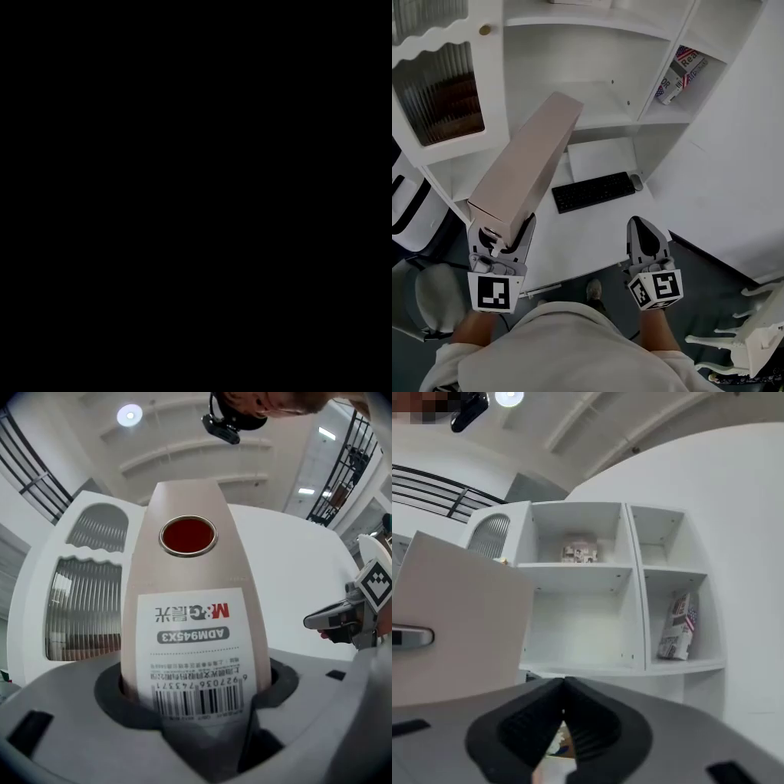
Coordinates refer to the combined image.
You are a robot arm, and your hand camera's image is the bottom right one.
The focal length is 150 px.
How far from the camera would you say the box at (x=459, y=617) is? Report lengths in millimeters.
180 mm.
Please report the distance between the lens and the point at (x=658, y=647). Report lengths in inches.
24.2 in.
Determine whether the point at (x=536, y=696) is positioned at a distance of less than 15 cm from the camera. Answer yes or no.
Yes.
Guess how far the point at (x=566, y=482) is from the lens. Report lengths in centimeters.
364.7 cm.
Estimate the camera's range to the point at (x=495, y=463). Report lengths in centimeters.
252.5 cm.
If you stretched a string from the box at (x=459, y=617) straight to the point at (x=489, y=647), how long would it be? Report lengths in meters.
0.069 m.
